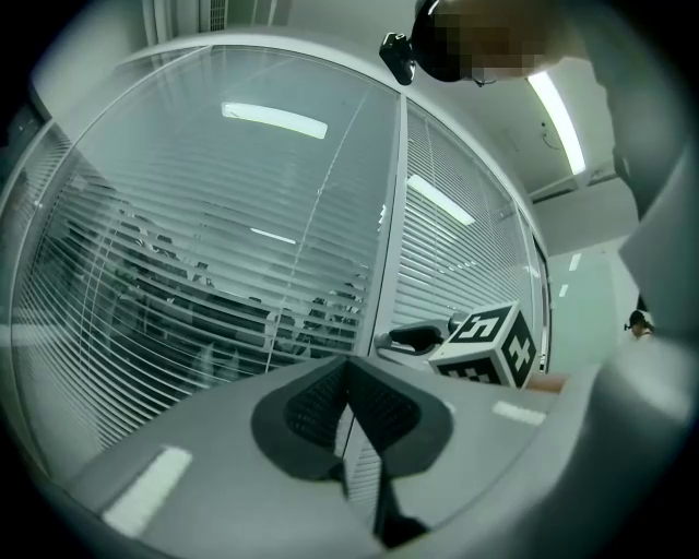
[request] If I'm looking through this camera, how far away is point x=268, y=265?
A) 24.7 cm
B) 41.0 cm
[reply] A
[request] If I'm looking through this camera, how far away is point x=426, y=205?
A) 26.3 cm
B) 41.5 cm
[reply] B
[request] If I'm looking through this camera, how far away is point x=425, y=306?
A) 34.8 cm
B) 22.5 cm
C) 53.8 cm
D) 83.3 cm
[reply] A
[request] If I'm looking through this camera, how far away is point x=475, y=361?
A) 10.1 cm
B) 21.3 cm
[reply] A
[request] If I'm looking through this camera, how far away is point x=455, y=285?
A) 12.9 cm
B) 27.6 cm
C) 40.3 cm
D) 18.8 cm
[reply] C
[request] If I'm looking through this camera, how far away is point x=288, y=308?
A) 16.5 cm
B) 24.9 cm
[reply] B
